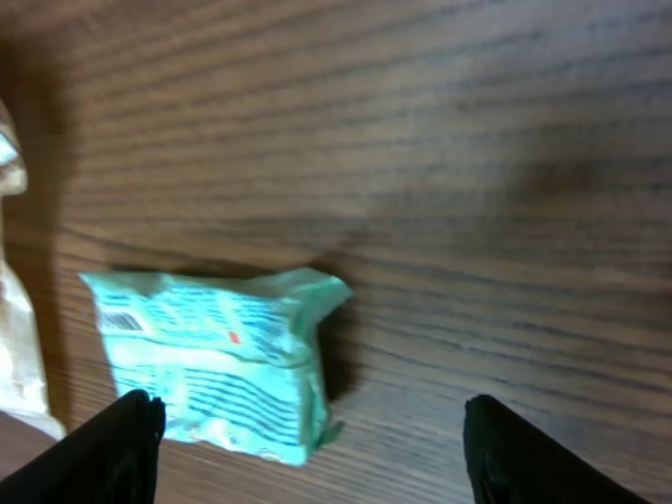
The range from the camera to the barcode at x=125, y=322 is 17.9 cm.
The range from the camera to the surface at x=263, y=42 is 15.3 cm.
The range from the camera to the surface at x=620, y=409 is 14.7 cm.
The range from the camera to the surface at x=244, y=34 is 15.5 cm.
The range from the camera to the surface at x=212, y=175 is 17.5 cm.
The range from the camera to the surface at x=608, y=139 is 12.8 cm.
